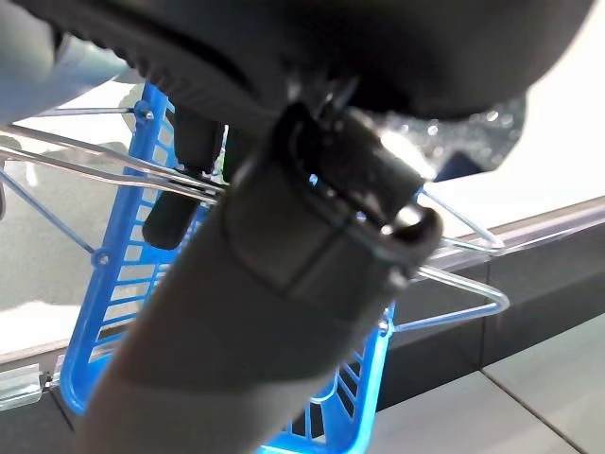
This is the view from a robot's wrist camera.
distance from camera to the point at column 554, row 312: 68.1 cm
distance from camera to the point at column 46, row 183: 42.9 cm
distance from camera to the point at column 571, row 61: 65.4 cm
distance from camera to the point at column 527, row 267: 61.9 cm
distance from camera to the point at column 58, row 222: 44.2 cm
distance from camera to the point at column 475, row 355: 64.4 cm
